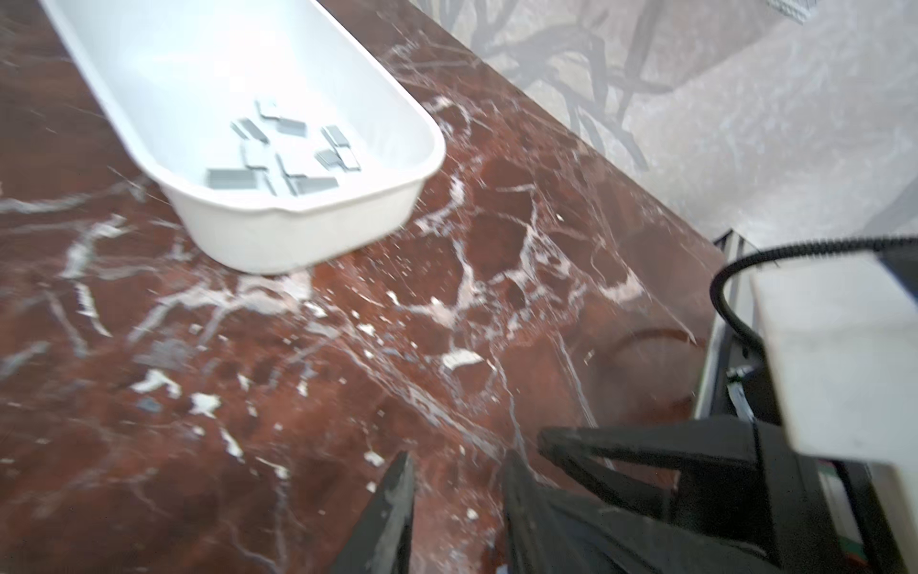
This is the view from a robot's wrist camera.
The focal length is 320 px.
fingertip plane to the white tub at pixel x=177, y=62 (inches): 10
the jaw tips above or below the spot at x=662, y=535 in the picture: above
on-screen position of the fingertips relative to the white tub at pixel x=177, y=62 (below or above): below
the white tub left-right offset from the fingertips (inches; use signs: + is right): -9
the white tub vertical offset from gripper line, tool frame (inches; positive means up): +5
